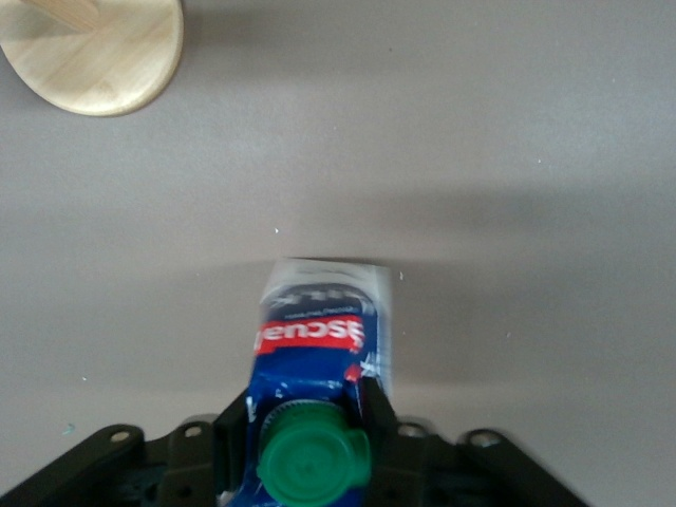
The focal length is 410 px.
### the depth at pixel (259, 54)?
285mm

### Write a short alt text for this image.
A robot gripper holds a blue container with a green cap above a plain grey surface.

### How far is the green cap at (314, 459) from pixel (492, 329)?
242mm

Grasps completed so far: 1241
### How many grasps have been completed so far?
1241 grasps

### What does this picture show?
Seen from above, black gripper fingers grasp a blue package with a red label and a green lid, while a round wooden piece sits in the top left corner on a grey surface.

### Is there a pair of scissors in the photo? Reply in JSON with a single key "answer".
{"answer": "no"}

